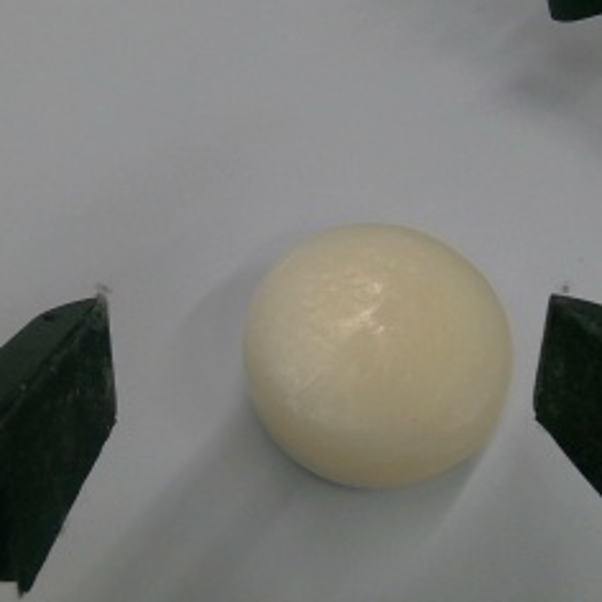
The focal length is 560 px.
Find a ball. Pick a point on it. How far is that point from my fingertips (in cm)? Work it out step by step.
Where the fingertips would meet: at (315, 332), depth ≈ 11.4 cm
Ball: at (378, 355), depth ≈ 13.2 cm
Forward = object depth - fingertip depth = 13.2 - 11.4 = 1.8 cm
Right of the fingertips ≈ 1.7 cm
Down from the fingertips ≈ 0.7 cm
Distance = sqrt(forward^2 + right^2 + down^2) = sqrt(1.8^2 + 1.7^2 + 0.7^2) = 2.6 cm
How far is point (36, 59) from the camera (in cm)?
23.2
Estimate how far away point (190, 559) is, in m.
0.138
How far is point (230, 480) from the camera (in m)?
0.148
